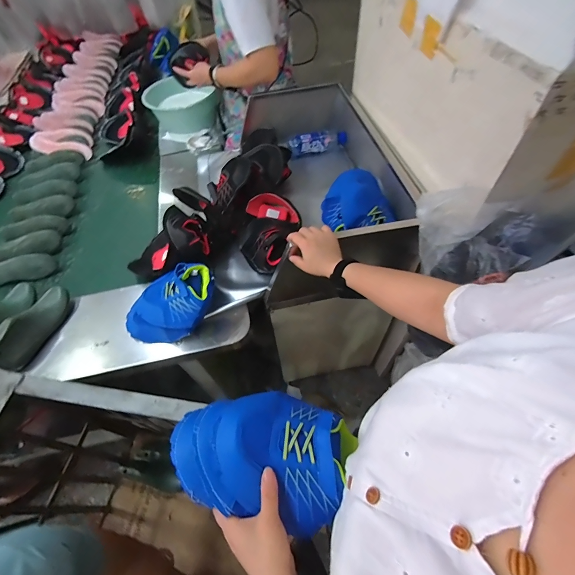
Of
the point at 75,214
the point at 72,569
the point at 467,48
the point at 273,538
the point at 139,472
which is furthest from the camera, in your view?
the point at 75,214

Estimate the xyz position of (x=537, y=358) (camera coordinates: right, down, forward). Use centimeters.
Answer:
(16.5, 4.7, 20.1)

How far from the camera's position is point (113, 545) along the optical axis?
0.636m

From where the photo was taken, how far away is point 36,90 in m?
1.561

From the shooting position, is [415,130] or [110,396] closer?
[110,396]

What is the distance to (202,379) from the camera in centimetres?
88.3

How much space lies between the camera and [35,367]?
72.5cm

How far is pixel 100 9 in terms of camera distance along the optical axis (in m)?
1.862

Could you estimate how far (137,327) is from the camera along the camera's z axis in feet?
2.442

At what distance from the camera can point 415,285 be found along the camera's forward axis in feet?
1.469

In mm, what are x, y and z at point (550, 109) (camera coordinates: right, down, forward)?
(365, -247, 424)

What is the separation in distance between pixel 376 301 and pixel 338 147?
2.804ft

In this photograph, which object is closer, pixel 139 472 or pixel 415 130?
pixel 415 130

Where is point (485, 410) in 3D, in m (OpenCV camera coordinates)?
(0.141, 0.088, 0.217)

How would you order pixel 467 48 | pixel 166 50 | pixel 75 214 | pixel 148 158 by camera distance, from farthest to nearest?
pixel 166 50
pixel 148 158
pixel 75 214
pixel 467 48

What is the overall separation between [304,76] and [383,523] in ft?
8.029

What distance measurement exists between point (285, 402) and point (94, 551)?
405mm

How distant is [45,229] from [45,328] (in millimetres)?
395

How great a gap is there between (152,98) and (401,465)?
4.873ft

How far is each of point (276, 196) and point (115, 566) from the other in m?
0.924

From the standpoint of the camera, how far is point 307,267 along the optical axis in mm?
612

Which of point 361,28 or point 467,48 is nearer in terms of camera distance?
point 467,48

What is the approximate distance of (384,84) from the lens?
79.3cm
